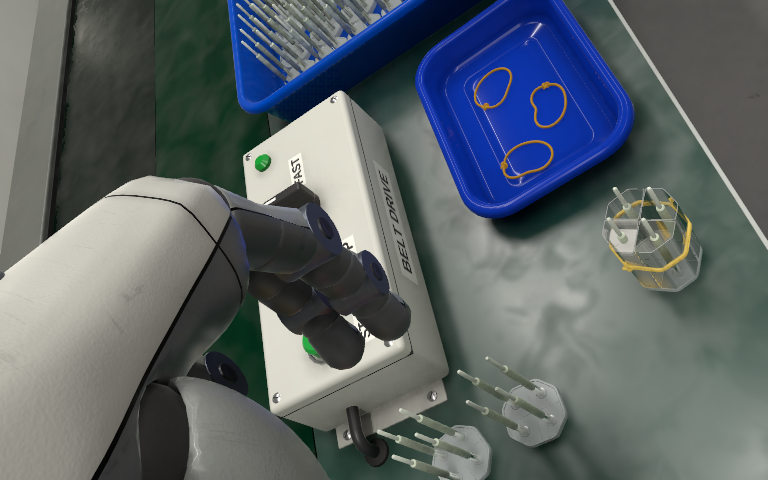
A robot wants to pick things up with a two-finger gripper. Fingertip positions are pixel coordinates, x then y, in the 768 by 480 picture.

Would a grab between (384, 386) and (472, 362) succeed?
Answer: No

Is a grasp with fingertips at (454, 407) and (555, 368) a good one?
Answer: Yes

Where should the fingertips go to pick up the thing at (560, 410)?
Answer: [[481, 438], [526, 354]]

